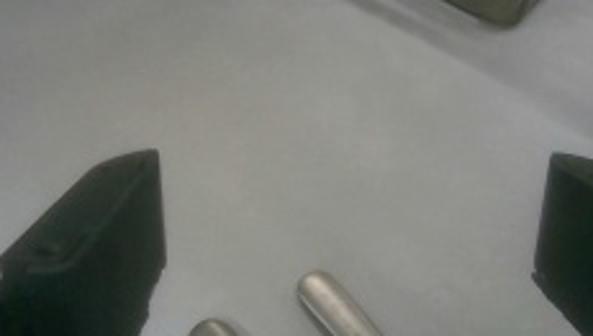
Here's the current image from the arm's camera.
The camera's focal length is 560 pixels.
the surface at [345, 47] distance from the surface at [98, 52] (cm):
11.3
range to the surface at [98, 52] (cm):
25.5
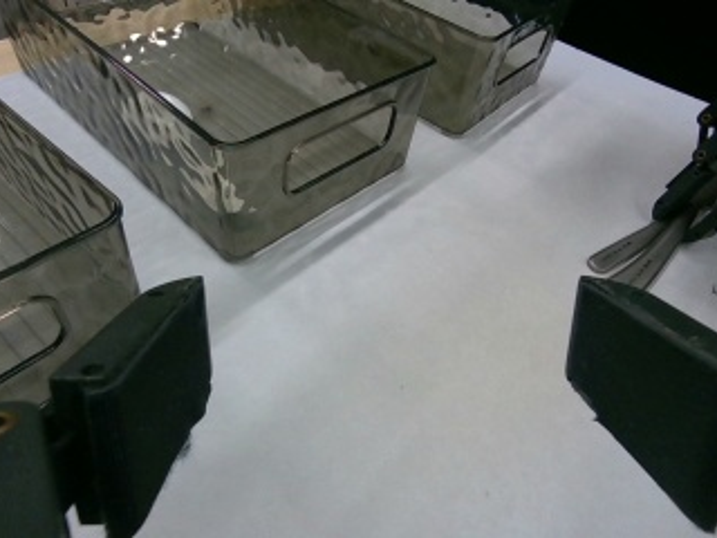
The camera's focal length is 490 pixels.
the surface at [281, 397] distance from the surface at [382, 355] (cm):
5.2
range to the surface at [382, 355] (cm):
23.5
